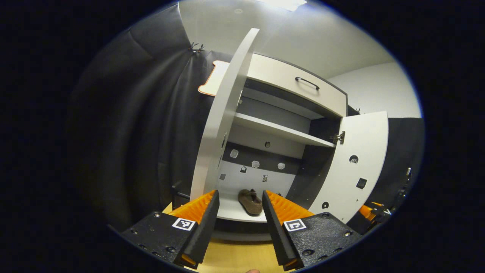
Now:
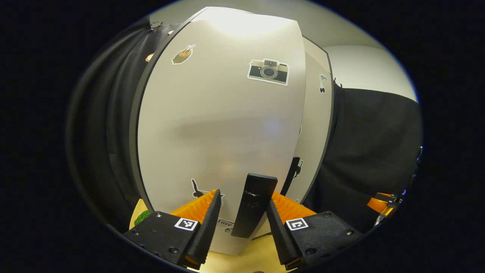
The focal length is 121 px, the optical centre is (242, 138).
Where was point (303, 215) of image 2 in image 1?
on the gripper
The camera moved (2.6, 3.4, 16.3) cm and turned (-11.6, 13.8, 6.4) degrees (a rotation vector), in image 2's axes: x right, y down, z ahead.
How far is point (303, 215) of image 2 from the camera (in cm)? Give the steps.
Match in image 1: it moves with the camera, so can't triangulate
Estimated depth ~ 7.8 cm
